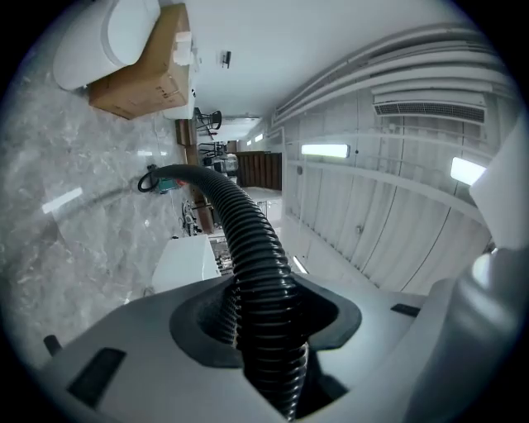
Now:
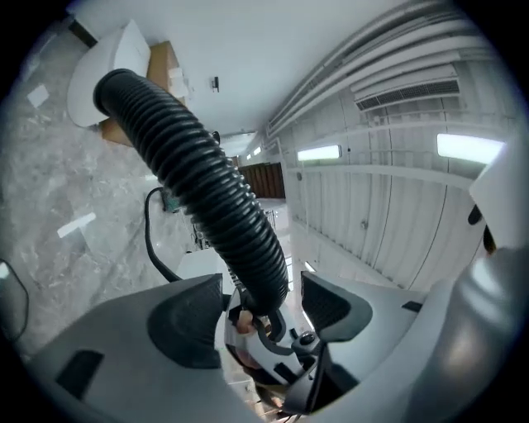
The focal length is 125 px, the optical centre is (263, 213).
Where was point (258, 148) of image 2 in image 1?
[260, 135]
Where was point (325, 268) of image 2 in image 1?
[312, 266]
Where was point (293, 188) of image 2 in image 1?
[290, 181]
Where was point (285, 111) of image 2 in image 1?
[295, 100]
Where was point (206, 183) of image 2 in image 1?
moved
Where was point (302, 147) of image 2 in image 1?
[308, 141]
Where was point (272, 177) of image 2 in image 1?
[270, 167]
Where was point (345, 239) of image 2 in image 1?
[338, 240]
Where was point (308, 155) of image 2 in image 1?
[313, 150]
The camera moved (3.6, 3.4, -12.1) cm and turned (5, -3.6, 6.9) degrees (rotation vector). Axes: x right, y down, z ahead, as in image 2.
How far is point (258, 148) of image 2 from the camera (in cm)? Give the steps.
Same point in image 1: (260, 135)
Lens distortion: too large to triangulate
Depth by eye ≈ 523.9 cm
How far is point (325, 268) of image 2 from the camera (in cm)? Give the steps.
Same point in image 1: (312, 266)
Lens distortion: too large to triangulate
Depth by eye ≈ 317.3 cm
